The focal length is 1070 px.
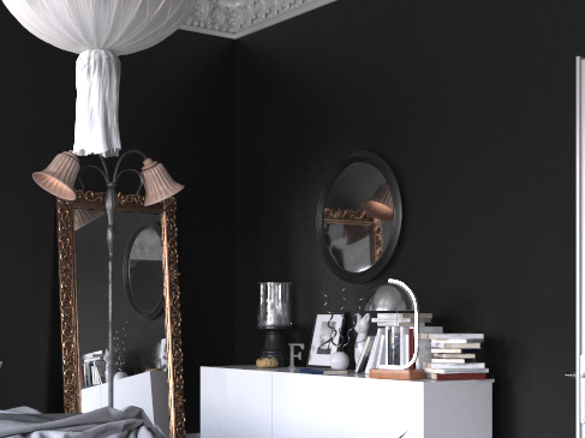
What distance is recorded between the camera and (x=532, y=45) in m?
6.28

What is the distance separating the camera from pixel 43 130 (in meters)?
7.82

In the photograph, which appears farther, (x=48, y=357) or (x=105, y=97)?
(x=48, y=357)

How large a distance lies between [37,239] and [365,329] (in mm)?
2533

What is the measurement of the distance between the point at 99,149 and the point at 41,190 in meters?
3.97

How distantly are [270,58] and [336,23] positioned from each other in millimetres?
829

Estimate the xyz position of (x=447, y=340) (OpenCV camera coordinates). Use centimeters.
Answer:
(90, 71, 617)

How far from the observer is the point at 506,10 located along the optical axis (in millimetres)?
6465

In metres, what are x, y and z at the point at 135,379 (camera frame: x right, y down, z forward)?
(-1.18, 1.21, 7.92)

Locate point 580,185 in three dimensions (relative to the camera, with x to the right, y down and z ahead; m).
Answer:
(1.25, -0.14, 4.64)

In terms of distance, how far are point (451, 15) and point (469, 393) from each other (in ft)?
7.89

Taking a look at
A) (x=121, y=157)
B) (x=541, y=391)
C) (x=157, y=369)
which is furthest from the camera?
(x=157, y=369)

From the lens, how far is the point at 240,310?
8.61 m

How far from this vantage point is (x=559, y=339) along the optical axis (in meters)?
5.97

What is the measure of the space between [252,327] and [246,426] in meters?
1.31

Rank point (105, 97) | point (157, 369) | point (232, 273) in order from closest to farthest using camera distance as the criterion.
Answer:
point (105, 97), point (157, 369), point (232, 273)

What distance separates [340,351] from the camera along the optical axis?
705cm

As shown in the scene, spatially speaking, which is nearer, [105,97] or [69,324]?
[105,97]

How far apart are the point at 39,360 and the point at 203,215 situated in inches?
70.5

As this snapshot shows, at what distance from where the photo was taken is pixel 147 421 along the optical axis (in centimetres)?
566

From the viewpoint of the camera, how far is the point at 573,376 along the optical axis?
4.63 meters

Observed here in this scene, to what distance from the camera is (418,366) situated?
637 cm

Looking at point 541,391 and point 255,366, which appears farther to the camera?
point 255,366
